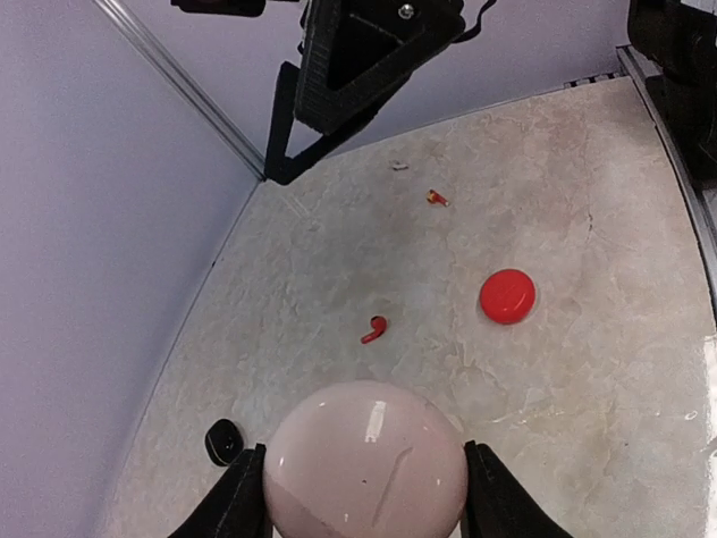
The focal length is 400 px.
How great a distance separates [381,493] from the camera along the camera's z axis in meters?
0.076

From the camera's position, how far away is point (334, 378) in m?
0.391

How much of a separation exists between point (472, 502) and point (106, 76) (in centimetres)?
79.8

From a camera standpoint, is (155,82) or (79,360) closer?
(79,360)

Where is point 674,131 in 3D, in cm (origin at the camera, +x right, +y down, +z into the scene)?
(32.6, -14.2, 30.6)

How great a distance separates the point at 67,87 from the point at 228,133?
355 millimetres

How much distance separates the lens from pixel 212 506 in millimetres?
66

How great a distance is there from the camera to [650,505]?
17.5 centimetres

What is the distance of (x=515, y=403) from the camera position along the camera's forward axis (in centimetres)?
27.7

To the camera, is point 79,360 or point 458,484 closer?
point 458,484

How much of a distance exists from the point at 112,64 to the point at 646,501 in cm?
92.3

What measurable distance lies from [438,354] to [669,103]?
0.351 meters

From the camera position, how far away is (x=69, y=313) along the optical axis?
0.502 metres

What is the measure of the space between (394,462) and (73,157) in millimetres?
687

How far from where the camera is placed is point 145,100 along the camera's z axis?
64.3 centimetres

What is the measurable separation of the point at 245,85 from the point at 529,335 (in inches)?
26.19

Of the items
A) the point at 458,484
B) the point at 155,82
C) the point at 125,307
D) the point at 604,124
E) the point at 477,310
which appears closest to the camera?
the point at 458,484

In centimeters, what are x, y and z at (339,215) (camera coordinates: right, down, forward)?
(-2.6, -7.6, 56.4)

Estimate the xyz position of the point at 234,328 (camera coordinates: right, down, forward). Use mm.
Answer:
(-174, 84, 541)

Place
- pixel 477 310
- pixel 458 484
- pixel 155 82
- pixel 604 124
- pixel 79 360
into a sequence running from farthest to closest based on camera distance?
pixel 155 82, pixel 79 360, pixel 604 124, pixel 477 310, pixel 458 484

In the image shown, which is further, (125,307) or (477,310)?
(125,307)

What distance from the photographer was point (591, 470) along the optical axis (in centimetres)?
21.4

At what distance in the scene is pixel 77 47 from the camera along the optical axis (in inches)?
20.33
